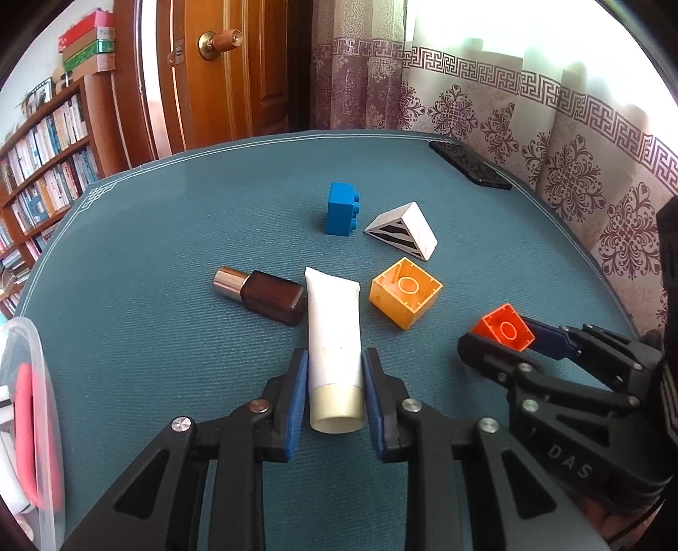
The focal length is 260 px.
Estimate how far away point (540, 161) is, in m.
0.278
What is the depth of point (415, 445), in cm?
6.4
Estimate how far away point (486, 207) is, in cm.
26.1
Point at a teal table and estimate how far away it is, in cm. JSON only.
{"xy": [170, 254], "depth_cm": 18.8}
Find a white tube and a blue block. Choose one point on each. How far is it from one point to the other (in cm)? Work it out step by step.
White tube: pixel (334, 335), depth ≈ 11.8 cm
Blue block: pixel (341, 208), depth ≈ 18.5 cm
Gap in the image plane ≈ 8.1 cm
Depth gap = 18.5 - 11.8 = 6.7 cm
Distance = √(gap in the image plane² + depth gap²) = √(8.1² + 6.7²) = 10.5 cm
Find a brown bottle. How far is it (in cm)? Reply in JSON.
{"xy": [265, 293], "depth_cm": 14.4}
